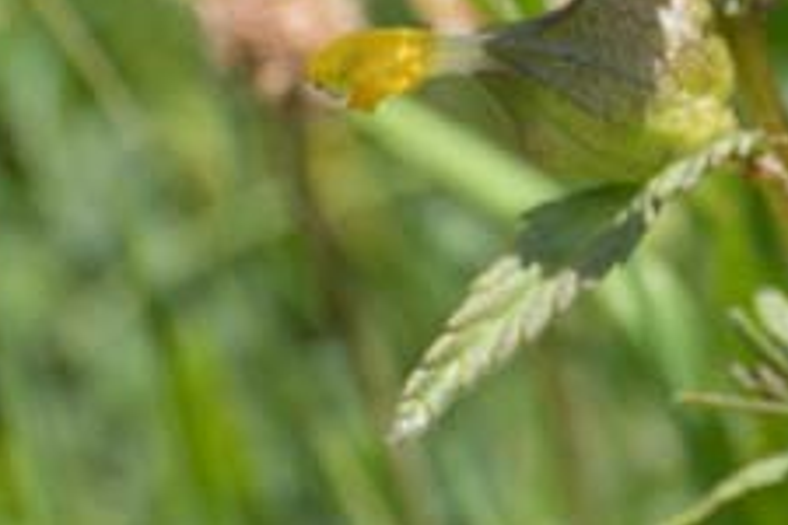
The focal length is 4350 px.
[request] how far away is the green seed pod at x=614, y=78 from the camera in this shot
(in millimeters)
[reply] approximately 240 mm
